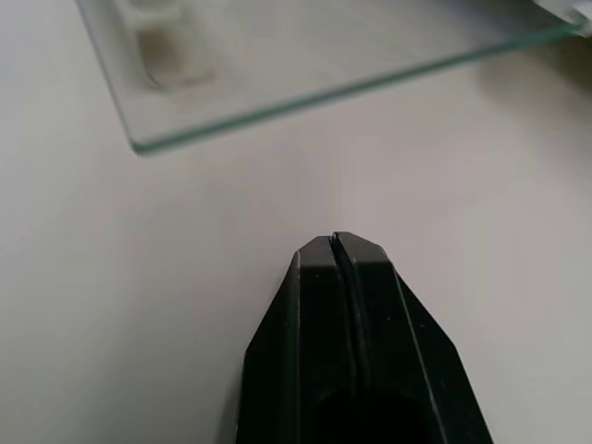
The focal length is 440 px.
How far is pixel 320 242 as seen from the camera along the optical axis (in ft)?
0.283

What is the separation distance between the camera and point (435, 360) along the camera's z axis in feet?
0.204

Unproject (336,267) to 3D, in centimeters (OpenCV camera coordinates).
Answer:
(0.7, 0.8, 7.5)

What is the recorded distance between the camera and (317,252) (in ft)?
0.270

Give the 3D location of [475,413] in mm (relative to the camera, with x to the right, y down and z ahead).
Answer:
(23, 25, 57)

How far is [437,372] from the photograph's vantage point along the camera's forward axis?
6.0cm

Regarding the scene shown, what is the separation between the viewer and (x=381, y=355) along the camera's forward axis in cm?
6.1

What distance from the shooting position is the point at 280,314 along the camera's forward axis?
0.069 metres

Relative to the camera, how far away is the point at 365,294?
69 mm

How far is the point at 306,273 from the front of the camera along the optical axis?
0.073m

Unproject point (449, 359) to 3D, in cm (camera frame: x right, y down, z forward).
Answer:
(2.2, 2.0, 6.3)

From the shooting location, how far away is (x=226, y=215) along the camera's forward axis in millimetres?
106
